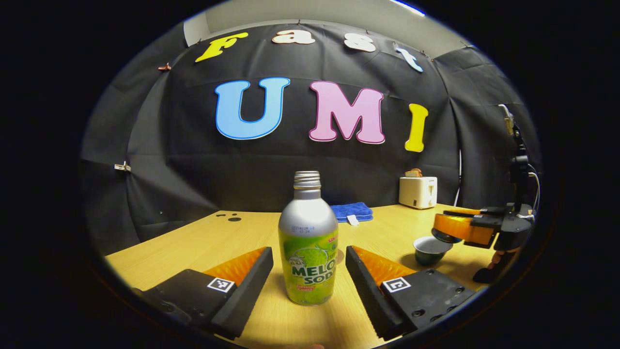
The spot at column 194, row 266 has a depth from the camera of 205 millimeters.
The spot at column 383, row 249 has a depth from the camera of 304 millimeters.
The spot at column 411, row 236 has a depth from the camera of 340 millimeters.
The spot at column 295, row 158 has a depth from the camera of 626 millimeters.
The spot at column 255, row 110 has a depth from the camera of 557 millimeters.
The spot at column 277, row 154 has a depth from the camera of 611 millimeters.
